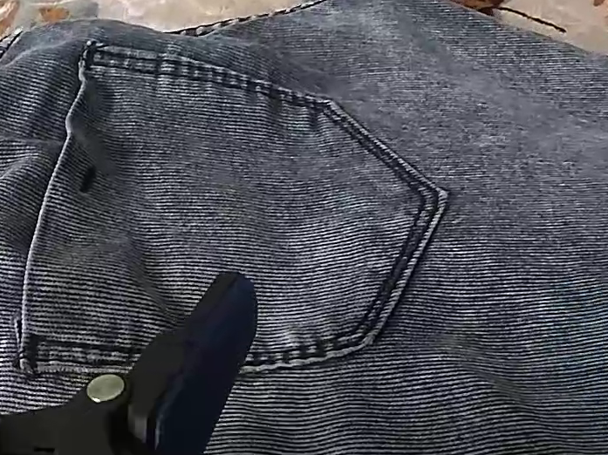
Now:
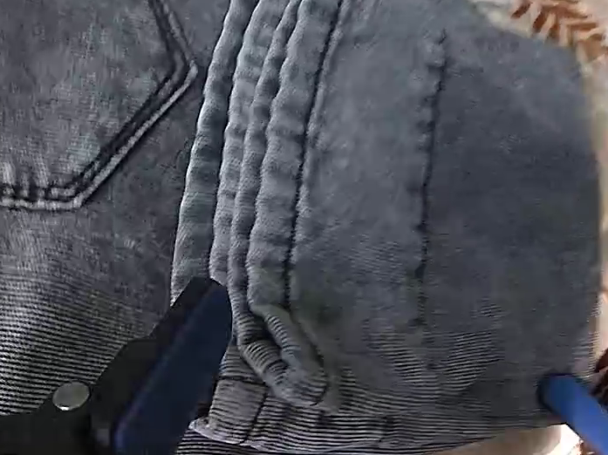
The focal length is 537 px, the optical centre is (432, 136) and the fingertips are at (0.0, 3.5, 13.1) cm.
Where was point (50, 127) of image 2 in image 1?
[321, 288]
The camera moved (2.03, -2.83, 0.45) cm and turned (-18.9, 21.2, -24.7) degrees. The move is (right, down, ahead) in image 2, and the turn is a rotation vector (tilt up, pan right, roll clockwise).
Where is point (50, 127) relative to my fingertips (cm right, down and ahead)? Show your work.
Match in image 1: (321, 288)
Lens distortion: significant, but it mostly cancels in the depth
With the camera's turn undone = (321, 288) rotated by (18.9, -21.2, 24.7) degrees = (70, 4)
Disparity in y = 4 − 127 = -123 px
Pixels from centre = 4 − 136 = -132 px
Depth = (focal length × move down − pixels from centre × move ahead) ÷ disparity = (537 × (-2.83) − (-132) × 0.45) ÷ (-123) = (-1519.71 − (-59.4)) ÷ (-123) = -1460.31 ÷ (-123) = 11.9 cm
Right of the camera ≈ -10.4 cm
Down from the camera ≈ -0.2 cm
From the fingertips = (right, down, depth) − fingertips = (-10.4, -0.2, 11.9) − (0.0, 3.5, 13.1) = (-10.4, -3.7, -1.2) cm
Is that point where the fingertips would close? no
